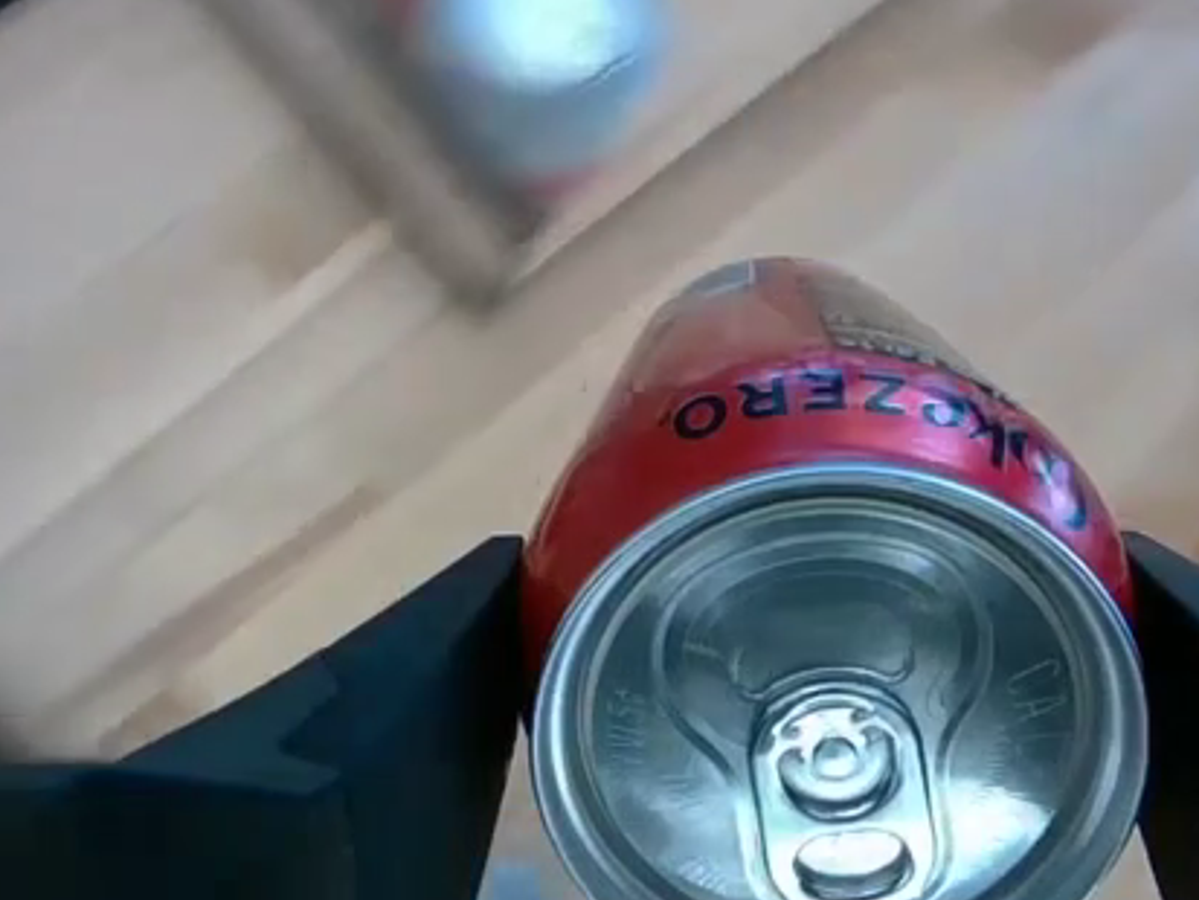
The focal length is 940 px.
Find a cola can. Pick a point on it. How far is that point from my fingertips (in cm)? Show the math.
Where the fingertips would meet: at (775, 577), depth: about 11.0 cm
Cola can: at (837, 718), depth: about 8.2 cm
Forward = object depth - fingertip depth = 8.2 - 11.0 = -2.8 cm
Right of the fingertips: about 0.3 cm
Down from the fingertips: about 0.8 cm
Straight-line distance = sqrt(forward^2 + right^2 + down^2) = sqrt((-2.8)^2 + 0.3^2 + 0.8^2) = 2.9 cm
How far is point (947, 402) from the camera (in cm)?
8.3
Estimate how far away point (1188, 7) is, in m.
0.50
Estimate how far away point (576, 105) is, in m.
0.26
